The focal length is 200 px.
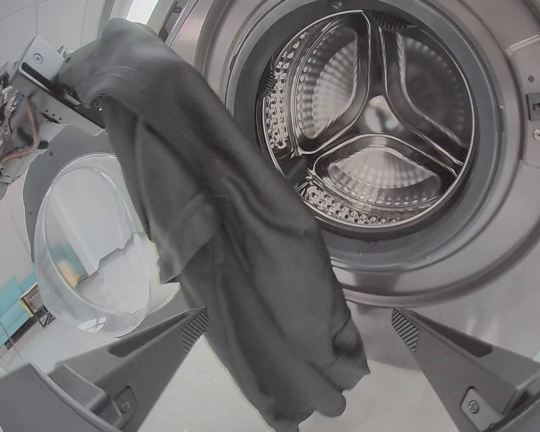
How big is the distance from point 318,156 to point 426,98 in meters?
0.306

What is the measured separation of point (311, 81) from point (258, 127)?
0.246 m

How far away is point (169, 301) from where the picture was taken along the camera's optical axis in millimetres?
320

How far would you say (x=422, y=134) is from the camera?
1.042ft

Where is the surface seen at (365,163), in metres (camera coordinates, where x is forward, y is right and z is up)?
(0.442, 0.235, 0.130)

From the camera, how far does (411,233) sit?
0.215 m

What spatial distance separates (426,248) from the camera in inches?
6.52

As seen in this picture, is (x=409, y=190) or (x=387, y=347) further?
(x=409, y=190)

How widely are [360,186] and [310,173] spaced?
0.147 m

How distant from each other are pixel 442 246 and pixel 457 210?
0.139 feet

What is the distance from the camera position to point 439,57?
9.07 inches

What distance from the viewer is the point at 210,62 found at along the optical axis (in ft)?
0.753

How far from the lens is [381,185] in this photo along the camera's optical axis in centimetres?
44.0

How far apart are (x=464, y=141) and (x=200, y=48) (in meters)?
0.512

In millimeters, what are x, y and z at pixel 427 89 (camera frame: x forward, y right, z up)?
(275, 308, 256)

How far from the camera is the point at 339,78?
374 millimetres

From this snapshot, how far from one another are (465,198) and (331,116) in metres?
0.392

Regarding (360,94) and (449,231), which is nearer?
(449,231)

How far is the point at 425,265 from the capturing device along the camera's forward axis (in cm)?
17.6

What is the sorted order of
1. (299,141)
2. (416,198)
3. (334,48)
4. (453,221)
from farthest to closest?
(299,141)
(416,198)
(334,48)
(453,221)

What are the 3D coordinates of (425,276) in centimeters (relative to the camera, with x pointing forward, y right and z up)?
(18.3, 18.0, -7.3)

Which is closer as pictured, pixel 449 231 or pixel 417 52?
pixel 449 231

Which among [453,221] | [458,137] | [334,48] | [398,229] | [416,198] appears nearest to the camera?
[453,221]
